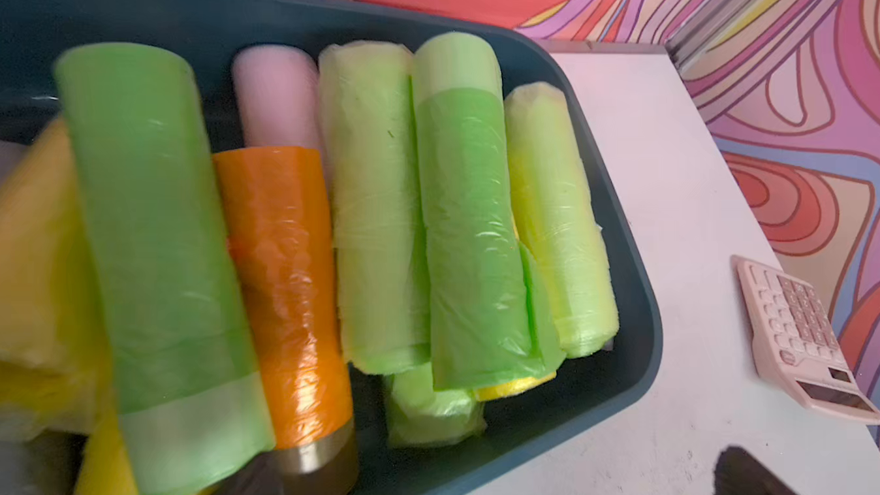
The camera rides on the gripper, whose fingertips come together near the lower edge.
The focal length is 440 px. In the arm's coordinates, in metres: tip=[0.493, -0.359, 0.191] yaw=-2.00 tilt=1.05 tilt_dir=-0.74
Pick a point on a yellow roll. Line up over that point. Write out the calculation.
Yellow roll: pixel (0, 305)
Where the gripper would land: (352, 483)
Offset right in the picture: about -0.123 m
Offset up in the picture: about 0.044 m
Picture right, in the arm's axes = (cos(yaw), sin(yaw)) = (cos(-2.00), sin(-2.00)) = (-0.416, -0.909)
Picture up, in the arm's axes = (-sin(yaw), cos(yaw)) = (0.909, -0.416)
Move = offset right * picture right + offset up * picture up = -0.123 * (-0.416, -0.909) + 0.044 * (0.909, -0.416) = (0.091, 0.094) m
New position = tip + move = (0.493, -0.359) + (0.091, 0.094) = (0.584, -0.265) m
Distance to move = sqrt(0.091^2 + 0.094^2) = 0.131 m
Lined up before moving (within 0.02 m)? 0.131 >= 0.02, so no
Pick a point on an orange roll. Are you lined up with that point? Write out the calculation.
Orange roll: pixel (286, 284)
Where the gripper would land: (352, 483)
Offset right in the picture: about -0.046 m
Offset up in the picture: about 0.069 m
Picture right, in the arm's axes = (cos(yaw), sin(yaw)) = (cos(-2.00), sin(-2.00)) = (-0.416, -0.909)
Picture up, in the arm's axes = (-sin(yaw), cos(yaw)) = (0.909, -0.416)
Move = offset right * picture right + offset up * picture up = -0.046 * (-0.416, -0.909) + 0.069 * (0.909, -0.416) = (0.082, 0.013) m
New position = tip + move = (0.493, -0.359) + (0.082, 0.013) = (0.575, -0.346) m
Distance to move = sqrt(0.082^2 + 0.013^2) = 0.083 m
Lined up (within 0.02 m)? 0.083 >= 0.02, so no
